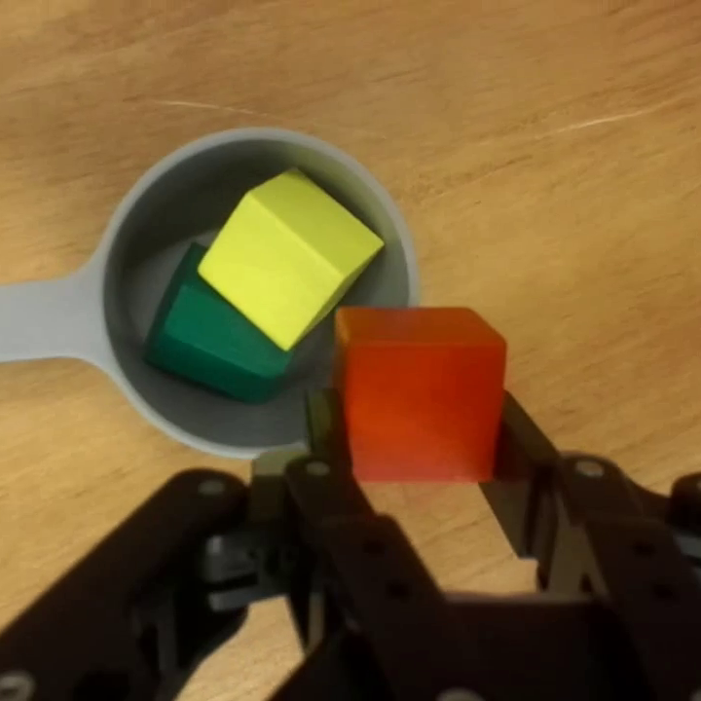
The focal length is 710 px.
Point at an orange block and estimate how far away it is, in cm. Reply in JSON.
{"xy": [426, 409], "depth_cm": 14.8}
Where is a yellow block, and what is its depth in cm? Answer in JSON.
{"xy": [290, 257], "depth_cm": 18.6}
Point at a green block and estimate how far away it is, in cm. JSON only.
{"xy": [212, 335], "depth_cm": 20.2}
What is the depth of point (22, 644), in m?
0.085
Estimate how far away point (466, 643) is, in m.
0.077
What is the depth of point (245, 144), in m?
0.179
